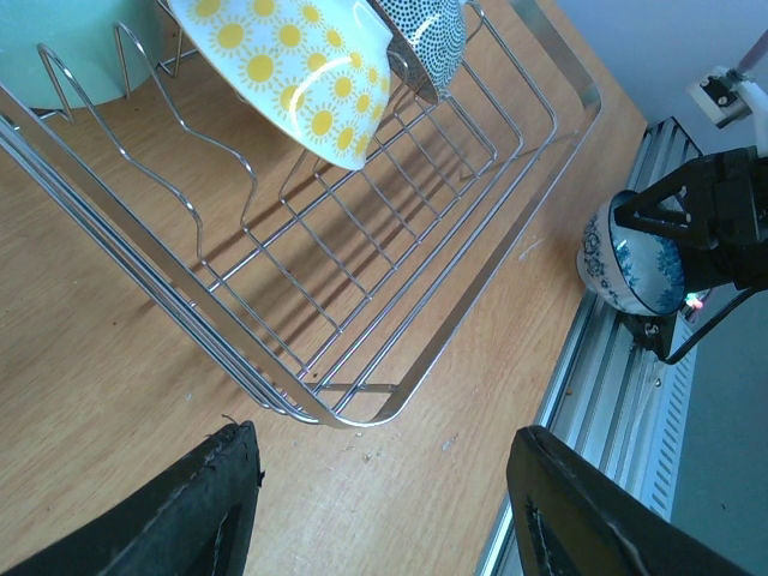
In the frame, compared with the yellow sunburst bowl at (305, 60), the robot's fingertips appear lower.
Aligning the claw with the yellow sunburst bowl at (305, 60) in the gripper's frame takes 34mm to the left and 71mm up.
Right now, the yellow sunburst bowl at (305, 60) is 163mm from the gripper tips.
